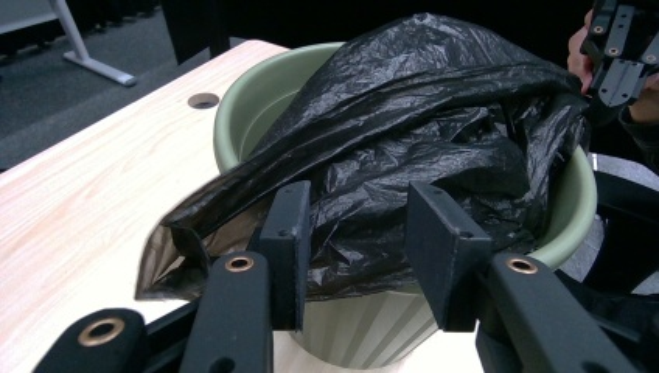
How far back from the lens is point (241, 129), in inches? Reply in plain English.
It's roughly 8.5 in from the lens.

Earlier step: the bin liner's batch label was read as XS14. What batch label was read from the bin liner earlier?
XS14

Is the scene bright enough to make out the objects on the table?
Yes, it's well enough lit

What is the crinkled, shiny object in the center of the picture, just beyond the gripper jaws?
A black plastic bag

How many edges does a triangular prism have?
A triangular prism has nine edges.

Judging by depth only, is point (429, 125) nearer to the viewer than point (139, 47)? Return a boolean.
true

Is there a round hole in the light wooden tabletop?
Yes, there is

